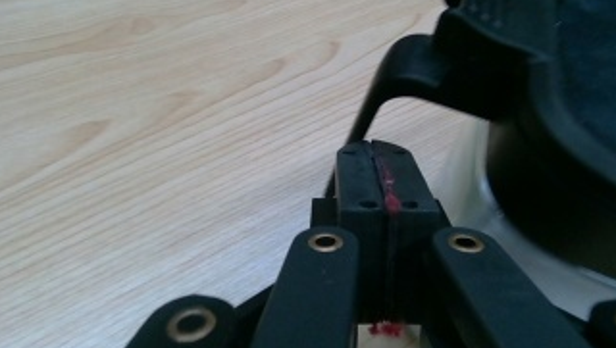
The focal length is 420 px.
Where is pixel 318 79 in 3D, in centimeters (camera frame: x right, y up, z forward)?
(0.5, 4.5, 19.6)

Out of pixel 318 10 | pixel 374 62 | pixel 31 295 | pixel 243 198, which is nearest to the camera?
pixel 31 295

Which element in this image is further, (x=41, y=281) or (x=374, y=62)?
(x=374, y=62)

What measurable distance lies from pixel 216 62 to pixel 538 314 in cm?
17.6

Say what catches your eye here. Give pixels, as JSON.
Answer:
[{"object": "jar", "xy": [615, 116]}]

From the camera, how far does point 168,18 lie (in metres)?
0.216

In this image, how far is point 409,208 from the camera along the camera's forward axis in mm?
78

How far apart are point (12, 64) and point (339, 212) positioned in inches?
7.02

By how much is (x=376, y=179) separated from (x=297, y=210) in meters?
0.065

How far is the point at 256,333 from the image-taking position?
5.4 cm

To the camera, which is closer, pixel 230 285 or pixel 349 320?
pixel 349 320

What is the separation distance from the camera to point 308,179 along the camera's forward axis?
15.9cm

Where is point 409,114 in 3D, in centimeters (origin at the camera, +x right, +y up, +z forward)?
(4.6, 2.7, 18.7)

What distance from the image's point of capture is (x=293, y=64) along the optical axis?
0.202m

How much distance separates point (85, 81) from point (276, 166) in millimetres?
93

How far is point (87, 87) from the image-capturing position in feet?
0.589

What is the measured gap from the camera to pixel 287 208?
150 mm

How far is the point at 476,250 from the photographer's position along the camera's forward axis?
68 millimetres
